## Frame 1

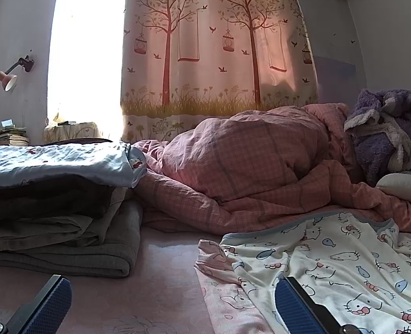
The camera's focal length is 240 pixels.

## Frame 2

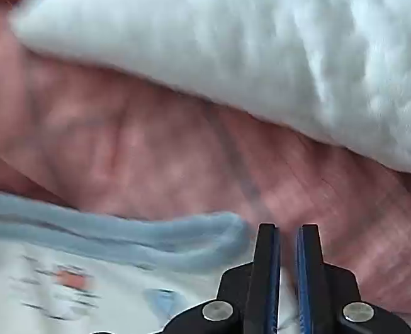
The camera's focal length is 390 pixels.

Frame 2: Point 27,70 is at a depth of 18 cm.
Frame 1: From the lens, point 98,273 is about 27 cm away.
